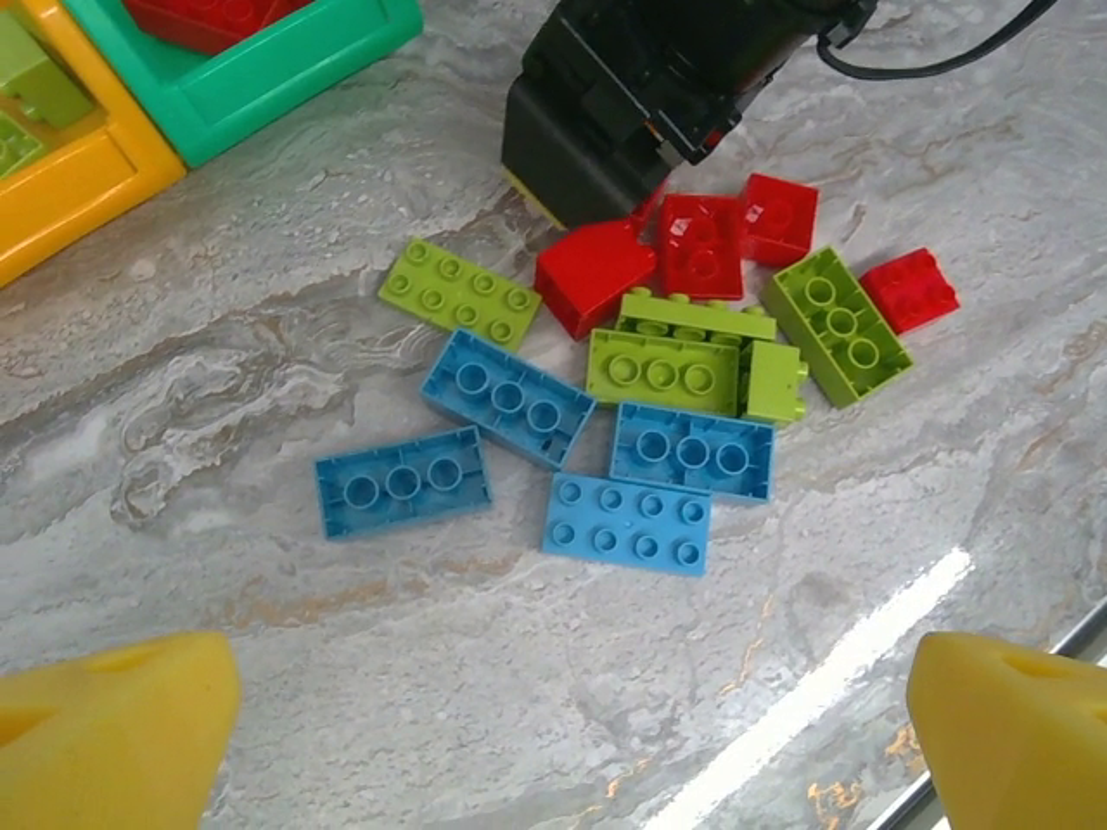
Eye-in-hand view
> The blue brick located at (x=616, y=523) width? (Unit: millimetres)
About 31 mm
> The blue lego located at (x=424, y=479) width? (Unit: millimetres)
About 31 mm
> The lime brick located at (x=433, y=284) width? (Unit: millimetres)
About 32 mm
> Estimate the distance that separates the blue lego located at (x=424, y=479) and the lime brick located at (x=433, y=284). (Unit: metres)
About 0.086 m
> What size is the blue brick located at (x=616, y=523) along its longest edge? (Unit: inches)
About 2.5 in
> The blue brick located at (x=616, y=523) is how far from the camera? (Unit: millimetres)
About 263 mm
